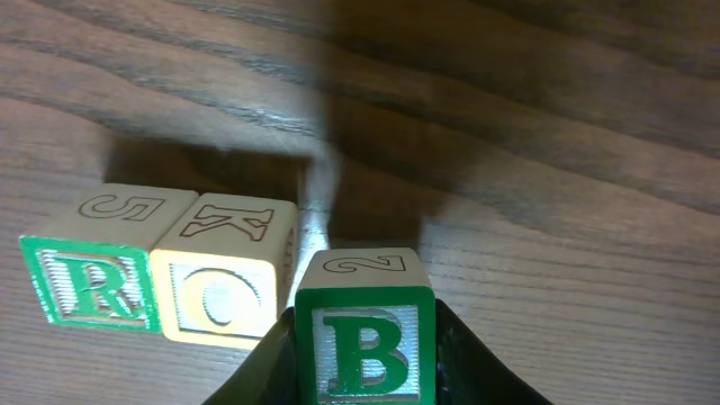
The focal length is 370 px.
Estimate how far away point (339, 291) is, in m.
0.080
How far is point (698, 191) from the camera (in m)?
0.105
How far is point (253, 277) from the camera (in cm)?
8.6
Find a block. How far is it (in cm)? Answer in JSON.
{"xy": [363, 297], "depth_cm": 8.0}
